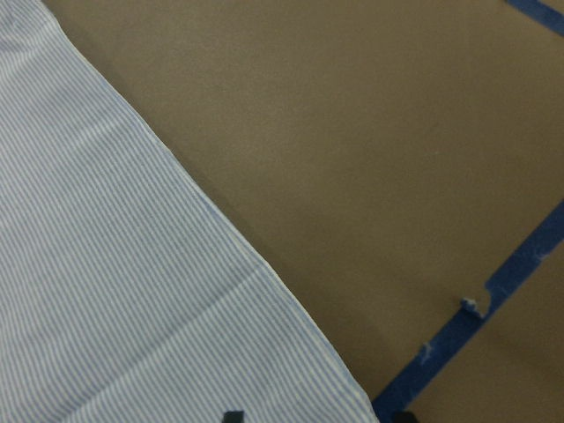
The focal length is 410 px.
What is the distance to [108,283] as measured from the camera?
19.0 cm

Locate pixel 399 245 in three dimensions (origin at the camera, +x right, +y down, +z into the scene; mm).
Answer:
(50, 15, 175)

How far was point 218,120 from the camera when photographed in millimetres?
210

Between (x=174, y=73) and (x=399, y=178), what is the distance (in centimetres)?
13.4

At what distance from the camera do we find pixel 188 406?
16.7 centimetres

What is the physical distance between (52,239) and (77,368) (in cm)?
6.5

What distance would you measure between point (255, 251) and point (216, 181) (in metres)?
0.042

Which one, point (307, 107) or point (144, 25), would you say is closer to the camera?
point (307, 107)

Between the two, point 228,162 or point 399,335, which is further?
point 228,162

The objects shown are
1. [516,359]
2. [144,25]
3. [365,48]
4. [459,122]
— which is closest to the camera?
[516,359]

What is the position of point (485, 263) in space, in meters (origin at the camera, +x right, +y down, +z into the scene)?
(0.082, 0.022, 0.166)

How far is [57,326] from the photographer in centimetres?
18.6

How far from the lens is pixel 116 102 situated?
0.221 meters

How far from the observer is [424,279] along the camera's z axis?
169 mm

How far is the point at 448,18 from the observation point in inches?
7.97

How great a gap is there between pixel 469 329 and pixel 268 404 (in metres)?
0.085

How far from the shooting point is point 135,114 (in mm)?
217

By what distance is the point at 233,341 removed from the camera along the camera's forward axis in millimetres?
173

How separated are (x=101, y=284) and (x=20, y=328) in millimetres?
43

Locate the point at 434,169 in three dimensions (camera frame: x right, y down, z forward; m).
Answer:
(0.067, -0.018, 0.182)

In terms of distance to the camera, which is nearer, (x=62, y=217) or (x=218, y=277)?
(x=218, y=277)

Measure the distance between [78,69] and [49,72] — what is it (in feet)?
0.066

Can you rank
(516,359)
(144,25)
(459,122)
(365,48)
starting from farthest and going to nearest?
(144,25) > (365,48) > (459,122) > (516,359)
